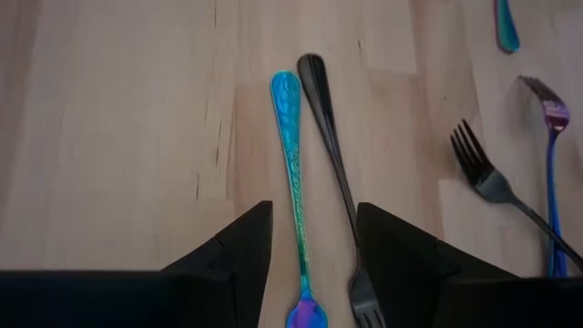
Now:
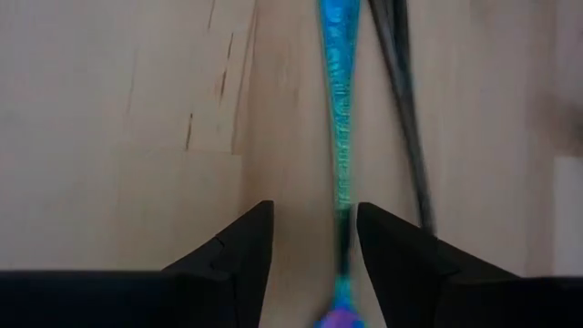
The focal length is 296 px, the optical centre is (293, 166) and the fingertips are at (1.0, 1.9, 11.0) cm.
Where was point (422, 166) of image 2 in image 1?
[351, 201]
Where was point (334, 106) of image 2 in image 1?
[290, 166]
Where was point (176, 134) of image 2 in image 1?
[189, 190]
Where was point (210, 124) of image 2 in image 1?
[211, 180]
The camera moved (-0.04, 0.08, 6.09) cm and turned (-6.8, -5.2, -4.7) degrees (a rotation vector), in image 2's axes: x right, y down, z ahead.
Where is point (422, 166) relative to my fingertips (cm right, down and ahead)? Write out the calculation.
Match in image 1: (351, 201)
Lens distortion: small
With the camera's turn undone = (351, 201) rotated by (6.8, 5.2, 4.7) degrees = (377, 172)
Disparity in x = 377 − 422 = -45 px
Pixels from centre = 377 − 293 = 84 px
Depth = (focal length × move right − pixels from centre × move ahead) / disparity = (296 × (-0.04) − 84 × 6.09) / (-45) = (-11.84 − 511.56) / (-45) = -523.4 / (-45) = 11.6 cm
Right of the camera = (x − centre x) × depth / focal length = (422 − 293) × 11.6 / 296 = 5.1 cm
Down from the camera = (y − centre y) × depth / focal length = (166 − 166) × 11.6 / 296 = 0.0 cm
From the fingertips = (right, down, depth) − fingertips = (5.1, 0.0, 11.6) − (1.0, 1.9, 11.0) = (4.1, -1.9, 0.6) cm
Between the fingers? maybe
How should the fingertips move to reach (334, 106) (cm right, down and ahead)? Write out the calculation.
Match in image 1: (290, 166)
Lens distortion: small, but the point shifts too little to triangulate reliably
Depth ≈ 11.3 cm
Right of the camera = (x − centre x) × depth / focal length = (334 − 293) × 11.3 / 296 = 1.6 cm
Down from the camera = (y − centre y) × depth / focal length = (106 − 166) × 11.3 / 296 = -2.3 cm
From the fingertips = (right, down, depth) − fingertips = (1.6, -2.3, 11.3) − (1.0, 1.9, 11.0) = (0.6, -4.2, 0.3) cm
Between the fingers? no
